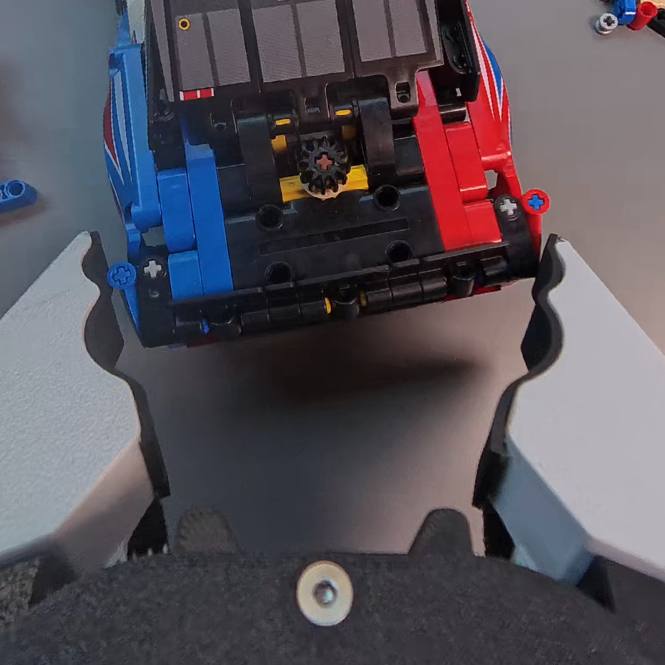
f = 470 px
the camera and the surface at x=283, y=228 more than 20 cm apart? No
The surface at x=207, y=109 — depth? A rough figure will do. 11 cm
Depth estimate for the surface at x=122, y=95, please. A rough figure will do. 12 cm
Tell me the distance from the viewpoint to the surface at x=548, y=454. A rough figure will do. 7 cm
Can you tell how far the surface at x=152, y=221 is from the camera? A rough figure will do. 12 cm
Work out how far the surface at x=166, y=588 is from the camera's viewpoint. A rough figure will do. 5 cm
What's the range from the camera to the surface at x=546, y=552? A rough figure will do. 7 cm
